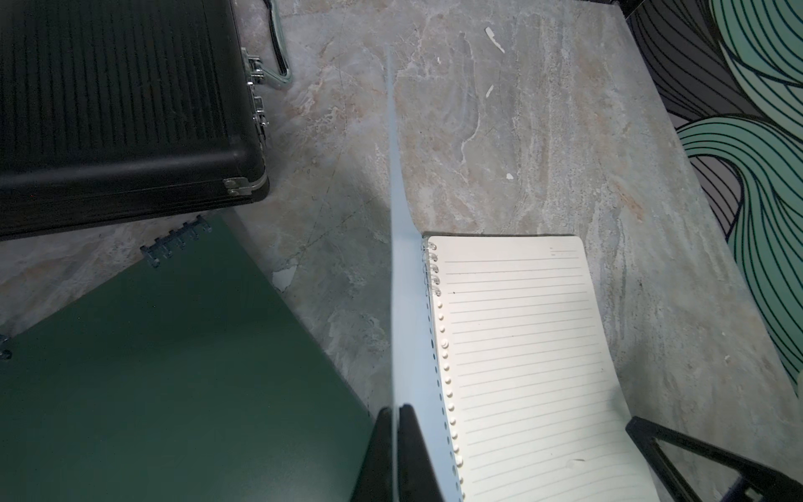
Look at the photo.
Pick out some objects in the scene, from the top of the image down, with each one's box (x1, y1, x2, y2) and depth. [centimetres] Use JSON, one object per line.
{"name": "black briefcase", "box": [0, 0, 292, 239], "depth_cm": 16.0}
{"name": "green folder", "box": [0, 217, 372, 502], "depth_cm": 18.4}

